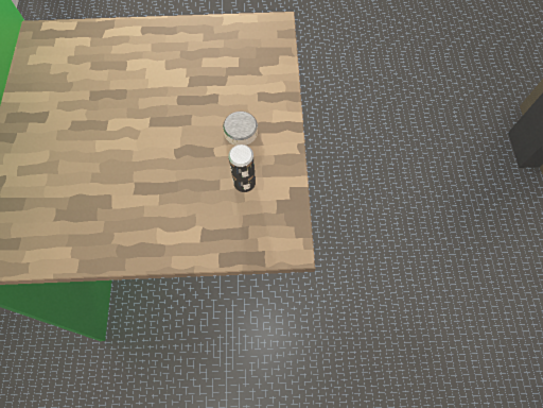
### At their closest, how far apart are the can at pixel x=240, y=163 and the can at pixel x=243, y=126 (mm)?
74

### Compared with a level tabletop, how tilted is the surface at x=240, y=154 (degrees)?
0

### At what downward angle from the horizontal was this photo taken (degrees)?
66

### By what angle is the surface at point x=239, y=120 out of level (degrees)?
0

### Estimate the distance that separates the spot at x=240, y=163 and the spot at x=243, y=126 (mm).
185

